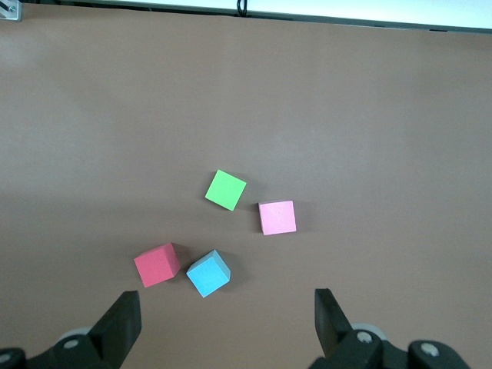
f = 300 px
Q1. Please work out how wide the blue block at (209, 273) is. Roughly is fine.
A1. 7 centimetres

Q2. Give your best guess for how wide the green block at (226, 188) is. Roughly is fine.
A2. 6 centimetres

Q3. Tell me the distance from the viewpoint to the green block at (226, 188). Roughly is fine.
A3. 56 centimetres

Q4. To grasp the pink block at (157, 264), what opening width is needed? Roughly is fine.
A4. 8 centimetres

